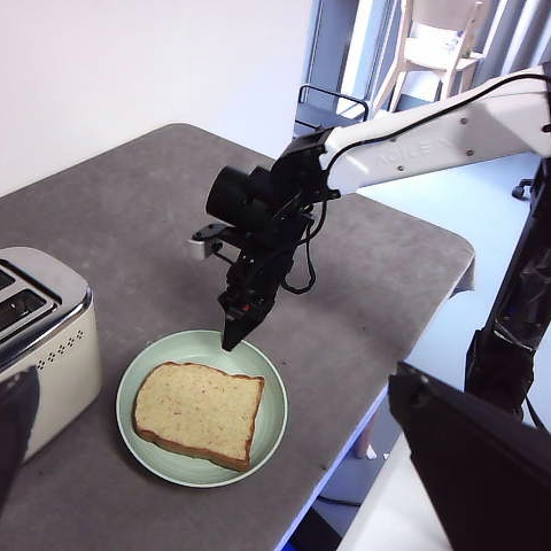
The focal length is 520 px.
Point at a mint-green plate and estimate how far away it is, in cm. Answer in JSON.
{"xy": [200, 347], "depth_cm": 72.8}
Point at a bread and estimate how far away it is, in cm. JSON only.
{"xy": [194, 408], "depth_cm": 64.9}
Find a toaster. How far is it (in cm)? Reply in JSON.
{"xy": [33, 321], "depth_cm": 52.6}
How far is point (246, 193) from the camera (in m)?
0.58
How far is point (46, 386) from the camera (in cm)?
55.3
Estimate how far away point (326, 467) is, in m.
0.62
